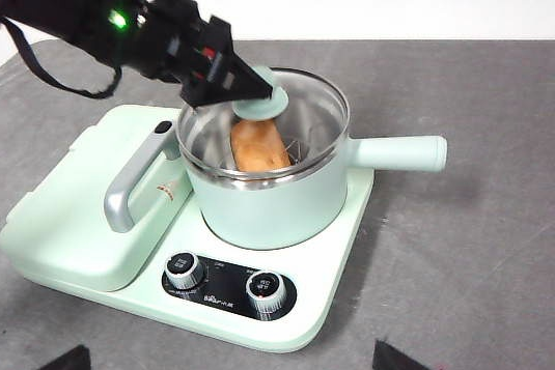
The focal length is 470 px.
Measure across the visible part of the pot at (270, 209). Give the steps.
Actual size ≈ 15.2 cm
Edges: (277, 68), (338, 211)
Size in the image = √((338 − 277)² + (211 − 68)²) = 155 px
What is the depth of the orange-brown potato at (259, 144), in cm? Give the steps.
Actual size ≈ 4.5 cm
Edges: (233, 150), (281, 140)
Size in the image = √((281 − 233)² + (150 − 140)²) = 49 px
Depth = focal length × actual size ÷ size in the image = 470 × 4.5 ÷ 49 = 43.2 cm
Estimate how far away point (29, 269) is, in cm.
49.0
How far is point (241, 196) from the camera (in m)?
0.395
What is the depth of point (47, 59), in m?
0.965
